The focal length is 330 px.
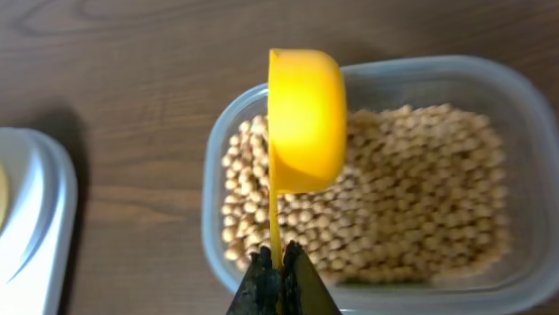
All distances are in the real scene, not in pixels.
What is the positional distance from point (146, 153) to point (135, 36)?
13.1 centimetres

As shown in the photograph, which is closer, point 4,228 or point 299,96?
point 299,96

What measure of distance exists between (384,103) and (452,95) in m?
0.03

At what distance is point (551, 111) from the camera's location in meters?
0.21

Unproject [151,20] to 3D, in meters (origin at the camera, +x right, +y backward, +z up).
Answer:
(-0.129, -0.326, 0.137)

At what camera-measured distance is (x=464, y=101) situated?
0.546 feet

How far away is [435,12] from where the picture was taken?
9.99 inches

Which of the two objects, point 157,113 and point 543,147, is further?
point 157,113

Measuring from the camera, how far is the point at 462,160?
0.17 m

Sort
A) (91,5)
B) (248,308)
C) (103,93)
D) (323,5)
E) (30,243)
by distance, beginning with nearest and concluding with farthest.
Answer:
(248,308) → (30,243) → (323,5) → (103,93) → (91,5)

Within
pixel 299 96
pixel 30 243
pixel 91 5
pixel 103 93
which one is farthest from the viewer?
pixel 91 5

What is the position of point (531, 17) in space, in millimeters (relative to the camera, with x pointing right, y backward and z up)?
(177, -235, 98)

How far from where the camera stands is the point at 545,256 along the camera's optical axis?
12.6cm

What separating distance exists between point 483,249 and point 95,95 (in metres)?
0.34

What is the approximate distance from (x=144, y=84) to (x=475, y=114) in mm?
266

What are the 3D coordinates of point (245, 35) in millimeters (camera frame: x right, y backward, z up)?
(-31, -291, 108)

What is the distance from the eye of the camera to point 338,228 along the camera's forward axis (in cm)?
17.3

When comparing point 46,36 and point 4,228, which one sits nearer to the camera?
point 4,228

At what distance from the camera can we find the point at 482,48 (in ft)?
0.77

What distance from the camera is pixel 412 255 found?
16.3 cm

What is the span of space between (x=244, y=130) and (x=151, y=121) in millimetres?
140

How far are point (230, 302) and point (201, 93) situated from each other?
17.0cm

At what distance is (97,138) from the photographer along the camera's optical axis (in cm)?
29.5
